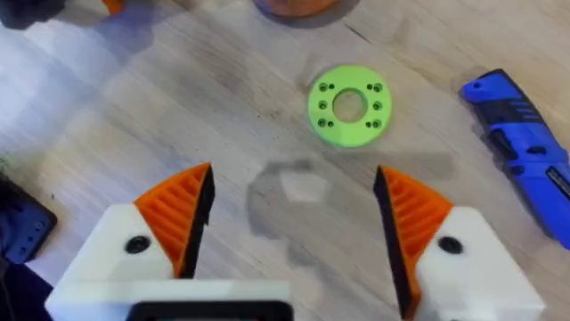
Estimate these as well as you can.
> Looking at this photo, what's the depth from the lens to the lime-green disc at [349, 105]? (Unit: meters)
0.363 m
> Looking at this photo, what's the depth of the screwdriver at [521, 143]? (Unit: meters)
0.319 m
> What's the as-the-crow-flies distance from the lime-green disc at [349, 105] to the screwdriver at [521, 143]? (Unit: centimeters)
17.2 cm
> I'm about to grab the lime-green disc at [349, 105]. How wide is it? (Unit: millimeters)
88 mm
